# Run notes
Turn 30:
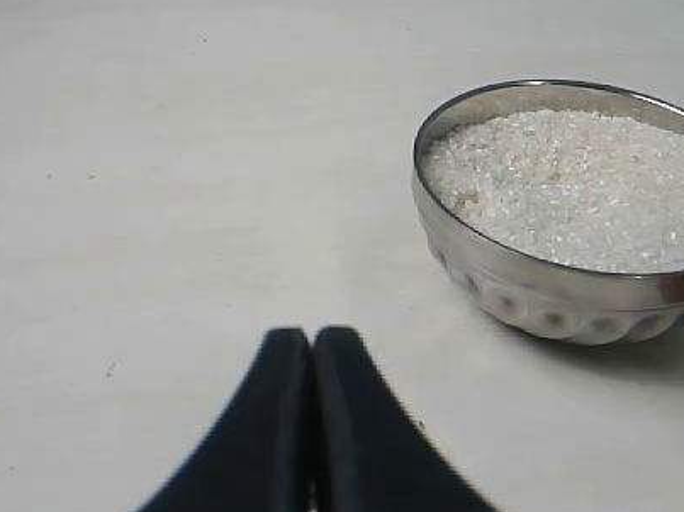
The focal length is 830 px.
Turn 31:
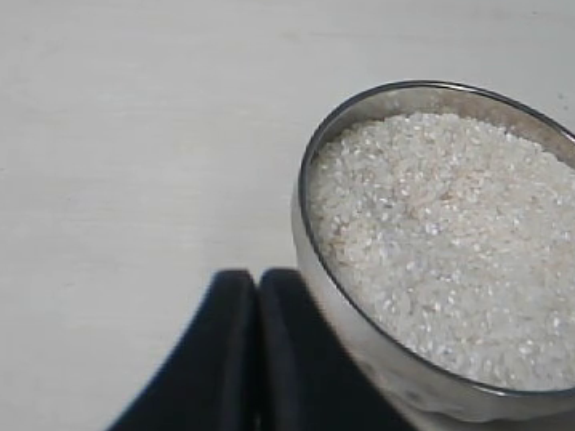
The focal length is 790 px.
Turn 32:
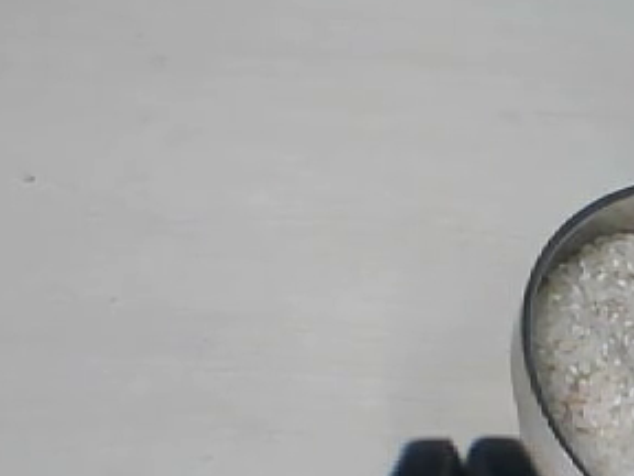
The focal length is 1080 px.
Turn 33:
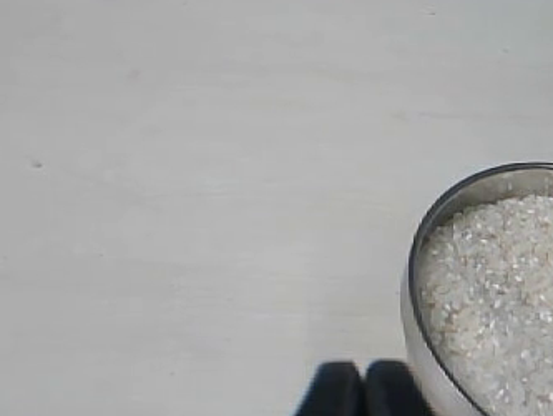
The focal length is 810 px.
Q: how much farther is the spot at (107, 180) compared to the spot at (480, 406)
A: about 5.0 inches
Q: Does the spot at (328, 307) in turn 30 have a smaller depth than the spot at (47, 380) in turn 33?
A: nope
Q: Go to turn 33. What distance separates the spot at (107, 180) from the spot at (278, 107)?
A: about 3.7 inches
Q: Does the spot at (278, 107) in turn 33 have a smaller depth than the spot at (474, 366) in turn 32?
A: nope
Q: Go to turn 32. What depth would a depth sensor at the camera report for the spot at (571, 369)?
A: about 11.0 inches
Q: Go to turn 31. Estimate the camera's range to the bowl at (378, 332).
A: about 9.9 inches
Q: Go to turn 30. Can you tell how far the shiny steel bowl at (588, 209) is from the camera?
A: about 13.2 inches
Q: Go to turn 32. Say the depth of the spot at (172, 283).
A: about 13.7 inches
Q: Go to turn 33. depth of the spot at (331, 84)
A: about 16.9 inches
